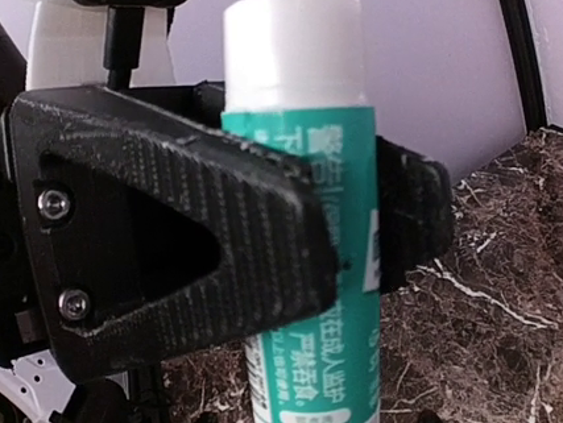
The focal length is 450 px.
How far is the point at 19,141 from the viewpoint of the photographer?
0.086 m

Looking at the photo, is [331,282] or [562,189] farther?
[562,189]

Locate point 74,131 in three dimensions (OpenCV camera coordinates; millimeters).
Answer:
(-37, -14, 75)

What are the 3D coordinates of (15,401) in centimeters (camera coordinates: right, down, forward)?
(-26.0, 18.2, 36.0)

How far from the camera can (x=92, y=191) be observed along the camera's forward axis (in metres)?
0.089

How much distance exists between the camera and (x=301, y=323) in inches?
2.52

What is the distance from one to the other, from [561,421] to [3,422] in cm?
78.5

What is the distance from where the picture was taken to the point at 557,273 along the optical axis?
0.433 meters

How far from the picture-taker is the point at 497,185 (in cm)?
59.3

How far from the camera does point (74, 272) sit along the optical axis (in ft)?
0.290

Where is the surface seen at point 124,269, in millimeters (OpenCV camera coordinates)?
(-34, 13, 94)

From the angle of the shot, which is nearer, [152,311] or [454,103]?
[152,311]

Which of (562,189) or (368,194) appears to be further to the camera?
(562,189)

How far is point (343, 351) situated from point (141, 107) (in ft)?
0.176

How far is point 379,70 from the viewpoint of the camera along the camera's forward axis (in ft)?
1.888

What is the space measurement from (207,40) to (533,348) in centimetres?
48.8

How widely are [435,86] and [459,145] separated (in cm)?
10.8

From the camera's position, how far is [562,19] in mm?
522

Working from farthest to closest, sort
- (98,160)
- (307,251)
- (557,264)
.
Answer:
1. (557,264)
2. (98,160)
3. (307,251)

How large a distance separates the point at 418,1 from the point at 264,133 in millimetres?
597

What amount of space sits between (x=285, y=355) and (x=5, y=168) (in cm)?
8.1

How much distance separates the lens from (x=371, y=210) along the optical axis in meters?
0.065

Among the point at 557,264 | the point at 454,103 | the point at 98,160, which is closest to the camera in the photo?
the point at 98,160
